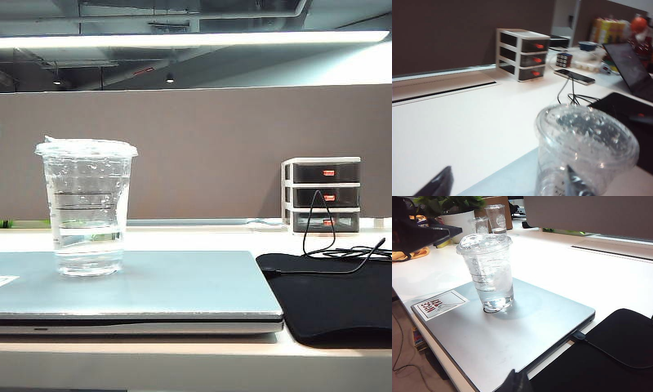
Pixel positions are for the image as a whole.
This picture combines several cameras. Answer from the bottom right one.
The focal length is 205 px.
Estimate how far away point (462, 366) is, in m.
0.283
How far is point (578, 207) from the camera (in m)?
0.823
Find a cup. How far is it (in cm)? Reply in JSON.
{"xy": [488, 267], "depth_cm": 33.9}
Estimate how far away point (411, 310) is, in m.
0.468
